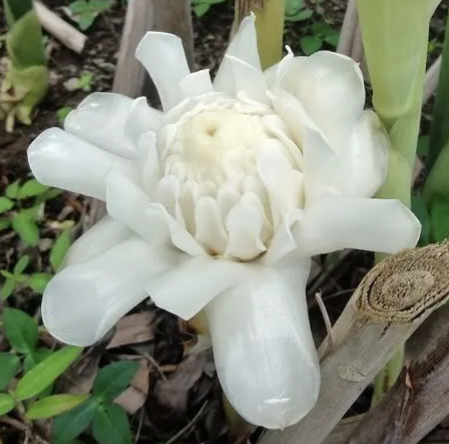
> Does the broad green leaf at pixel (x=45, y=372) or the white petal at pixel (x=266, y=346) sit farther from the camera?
Looks like the broad green leaf.
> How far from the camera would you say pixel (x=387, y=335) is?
It's 39.2 cm away.
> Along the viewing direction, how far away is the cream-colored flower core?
Its depth is about 40.6 cm.
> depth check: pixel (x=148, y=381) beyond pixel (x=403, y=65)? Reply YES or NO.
YES
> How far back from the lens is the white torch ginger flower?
Its depth is about 40.9 cm.
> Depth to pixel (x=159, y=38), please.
44.8 cm.
